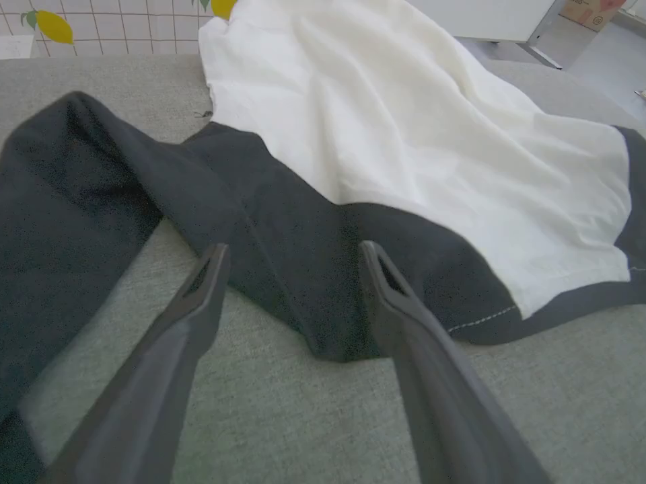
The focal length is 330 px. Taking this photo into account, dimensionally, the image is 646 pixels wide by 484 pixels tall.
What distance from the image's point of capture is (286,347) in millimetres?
136

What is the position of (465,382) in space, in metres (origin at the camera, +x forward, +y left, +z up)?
(0.069, -0.028, -0.028)

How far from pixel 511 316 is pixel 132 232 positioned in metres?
0.18

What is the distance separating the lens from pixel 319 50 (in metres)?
0.25

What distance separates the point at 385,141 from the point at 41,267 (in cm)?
19.2

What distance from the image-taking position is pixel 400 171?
0.657 feet

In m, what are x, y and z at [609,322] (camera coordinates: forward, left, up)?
(0.201, -0.161, -0.045)

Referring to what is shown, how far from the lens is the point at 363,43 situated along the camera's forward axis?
0.813 feet

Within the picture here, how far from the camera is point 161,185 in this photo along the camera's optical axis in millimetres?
143

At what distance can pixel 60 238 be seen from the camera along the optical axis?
0.12m

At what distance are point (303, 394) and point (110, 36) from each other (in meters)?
0.78

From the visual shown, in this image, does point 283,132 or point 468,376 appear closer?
point 468,376

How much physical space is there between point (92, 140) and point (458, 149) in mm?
221

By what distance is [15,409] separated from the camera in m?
0.10

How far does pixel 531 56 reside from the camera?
4.528 ft

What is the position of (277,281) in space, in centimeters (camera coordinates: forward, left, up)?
(14.6, 2.0, -1.7)

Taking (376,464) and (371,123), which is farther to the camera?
(371,123)

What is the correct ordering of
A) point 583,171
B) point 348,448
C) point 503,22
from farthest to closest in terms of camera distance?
1. point 503,22
2. point 583,171
3. point 348,448

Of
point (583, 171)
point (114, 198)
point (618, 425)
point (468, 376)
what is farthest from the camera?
point (583, 171)

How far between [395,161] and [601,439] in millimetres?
168

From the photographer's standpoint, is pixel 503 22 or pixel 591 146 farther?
pixel 503 22

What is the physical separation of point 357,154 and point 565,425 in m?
0.17

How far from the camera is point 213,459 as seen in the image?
0.11 m
